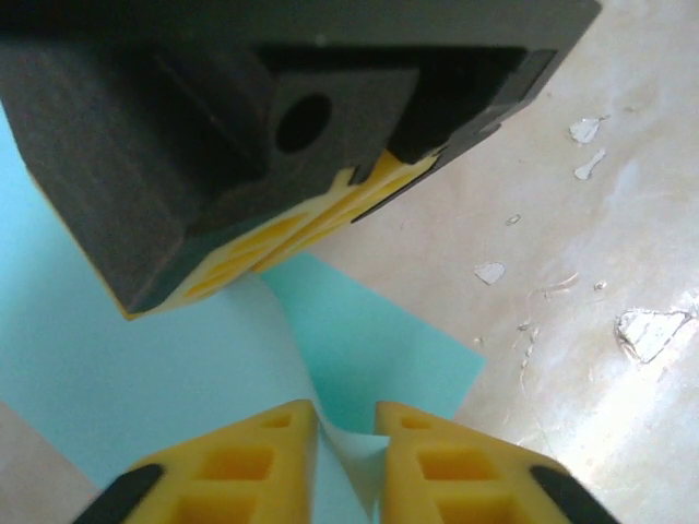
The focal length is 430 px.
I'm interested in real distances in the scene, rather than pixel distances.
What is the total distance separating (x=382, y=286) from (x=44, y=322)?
0.120 meters

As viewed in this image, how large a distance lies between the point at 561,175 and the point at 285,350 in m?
0.094

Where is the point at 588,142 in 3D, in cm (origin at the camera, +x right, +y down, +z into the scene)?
(6.8, -3.4, 11.8)

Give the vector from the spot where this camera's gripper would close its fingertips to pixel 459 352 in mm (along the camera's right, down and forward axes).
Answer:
(32, -10, 27)

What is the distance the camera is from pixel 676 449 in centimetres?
10.8

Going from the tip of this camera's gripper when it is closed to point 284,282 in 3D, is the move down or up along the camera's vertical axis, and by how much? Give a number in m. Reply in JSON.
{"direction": "up", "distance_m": 0.029}

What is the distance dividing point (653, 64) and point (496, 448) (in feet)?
0.374

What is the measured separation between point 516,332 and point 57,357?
150mm

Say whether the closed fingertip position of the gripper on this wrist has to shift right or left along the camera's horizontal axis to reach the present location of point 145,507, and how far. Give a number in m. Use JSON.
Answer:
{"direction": "left", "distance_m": 0.026}

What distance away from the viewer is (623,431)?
0.111 m

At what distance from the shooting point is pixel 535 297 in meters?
0.118

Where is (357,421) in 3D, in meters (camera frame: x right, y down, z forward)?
(0.004, 0.045, 0.124)

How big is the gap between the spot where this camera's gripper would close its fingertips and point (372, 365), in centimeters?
3.2

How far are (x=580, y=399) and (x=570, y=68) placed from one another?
92 mm

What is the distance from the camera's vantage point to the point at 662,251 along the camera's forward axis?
0.113 m

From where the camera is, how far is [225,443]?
0.235 ft

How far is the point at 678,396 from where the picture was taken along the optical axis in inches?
4.30

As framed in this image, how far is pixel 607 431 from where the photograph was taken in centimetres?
11.2

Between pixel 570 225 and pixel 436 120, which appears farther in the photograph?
pixel 570 225

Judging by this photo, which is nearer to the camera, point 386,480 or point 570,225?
point 386,480

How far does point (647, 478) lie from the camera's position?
0.358 feet

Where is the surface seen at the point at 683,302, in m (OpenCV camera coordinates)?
(0.089, 0.010, 0.111)

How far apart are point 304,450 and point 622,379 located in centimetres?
9.0

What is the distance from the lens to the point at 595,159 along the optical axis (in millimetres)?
118
